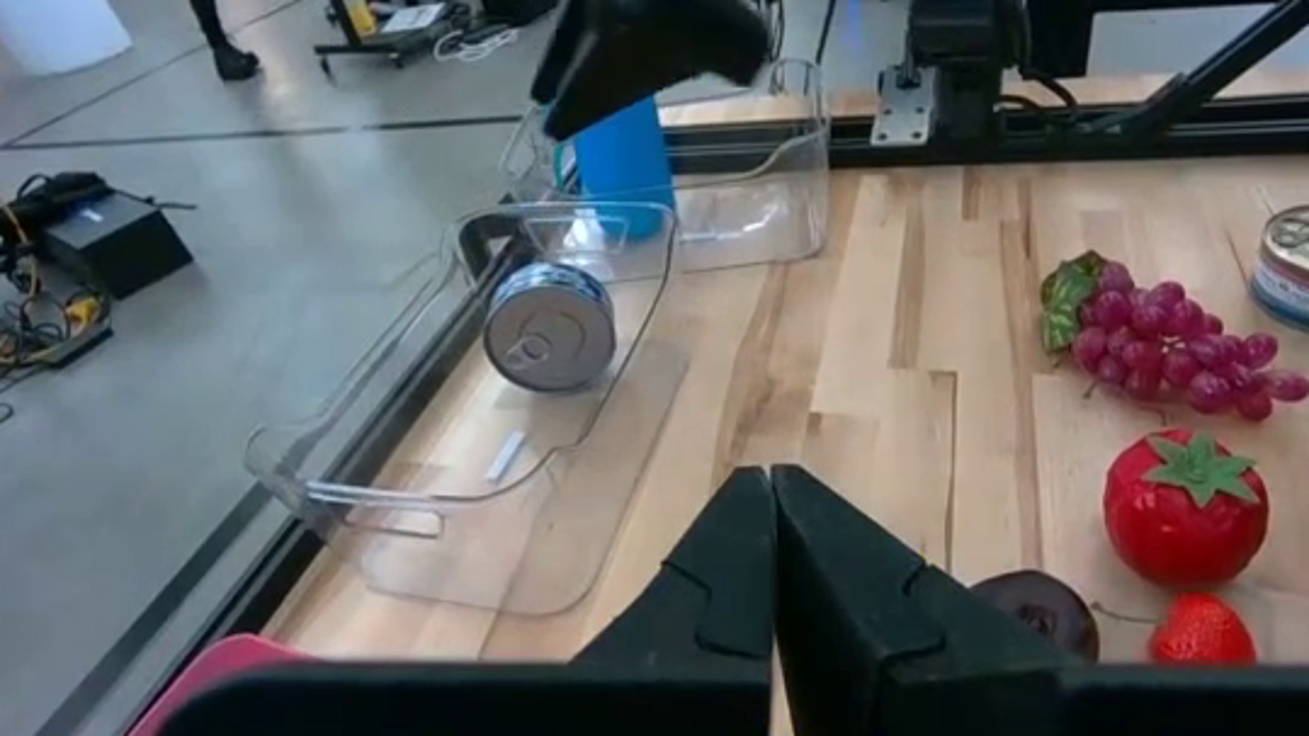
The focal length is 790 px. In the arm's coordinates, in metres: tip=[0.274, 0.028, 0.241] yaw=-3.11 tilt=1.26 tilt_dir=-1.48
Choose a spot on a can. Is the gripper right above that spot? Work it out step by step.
Can: at (552, 329)
Spot straight below the gripper: below the picture
Gap right in the picture ≈ -0.142 m
Gap up in the picture ≈ 0.341 m
Picture right, in the arm's axes = (cos(yaw), sin(yaw)) = (cos(-3.11), sin(-3.11)) = (-1.000, -0.032)
Picture up, in the arm's axes = (-sin(yaw), cos(yaw)) = (0.032, -1.000)
Move = gap right × picture right + gap up × picture up = -0.142 × (-1.000, -0.032) + 0.341 × (0.032, -1.000) = (0.153, -0.336) m
Target = tip + move = (0.274, 0.028) + (0.153, -0.336) = (0.427, -0.308) m
Distance to move = √(0.153² + (-0.336)²) = 0.369 m
Lined up (within 0.02 m)? 0.369 ≥ 0.02, so no
